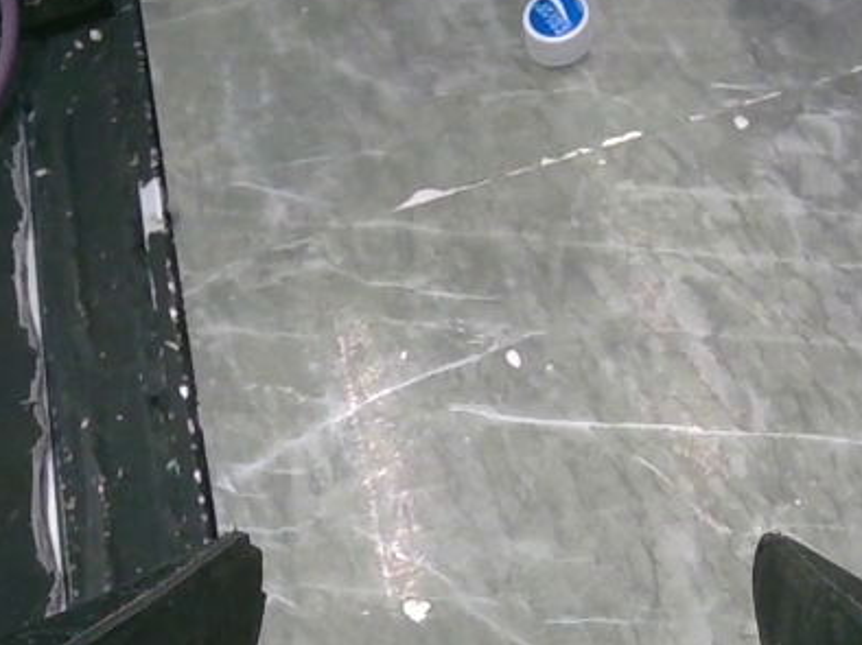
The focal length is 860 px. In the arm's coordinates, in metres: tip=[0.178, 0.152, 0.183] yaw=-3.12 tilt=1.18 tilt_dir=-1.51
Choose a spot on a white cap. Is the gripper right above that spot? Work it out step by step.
White cap: pixel (558, 14)
Where the gripper would land: (579, 643)
Error right in the image ≈ -0.003 m
Error up in the image ≈ 0.268 m
Image right, in the arm's axes = (cos(yaw), sin(yaw)) = (cos(-3.12), sin(-3.12)) = (-1.000, -0.022)
Image up, in the arm's axes = (-sin(yaw), cos(yaw)) = (0.022, -1.000)
Move = error right × image right + error up × image up = -0.003 × (-1.000, -0.022) + 0.268 × (0.022, -1.000) = (0.009, -0.268) m
Target = tip + move = (0.178, 0.152) + (0.009, -0.268) = (0.187, -0.116) m
Length of the move = √(0.009² + (-0.268)²) = 0.268 m
Lined up (within 0.02 m)? 0.268 ≥ 0.02, so no
